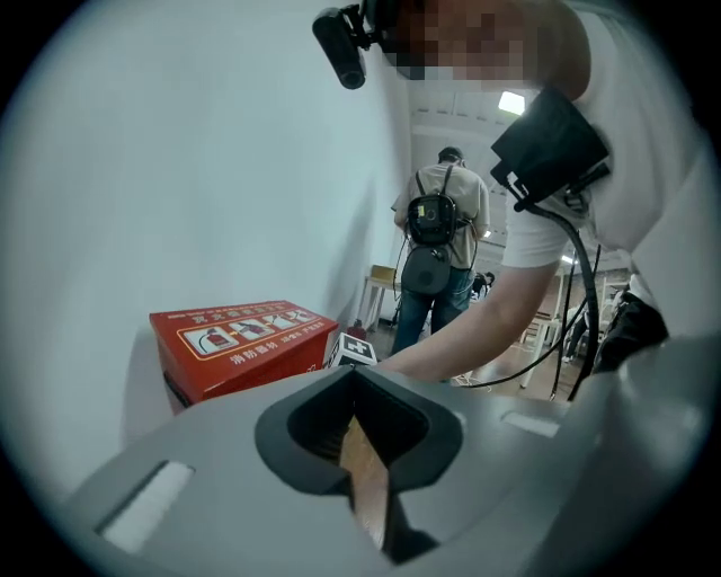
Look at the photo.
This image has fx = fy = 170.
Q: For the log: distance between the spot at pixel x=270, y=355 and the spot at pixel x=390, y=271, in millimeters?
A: 1357
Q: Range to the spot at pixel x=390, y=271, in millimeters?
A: 1483
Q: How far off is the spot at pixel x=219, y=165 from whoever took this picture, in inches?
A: 9.1
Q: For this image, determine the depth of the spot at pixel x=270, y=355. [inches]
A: 8.2
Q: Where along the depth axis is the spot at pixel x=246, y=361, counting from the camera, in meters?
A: 0.174
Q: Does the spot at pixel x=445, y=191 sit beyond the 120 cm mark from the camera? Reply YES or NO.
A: NO.
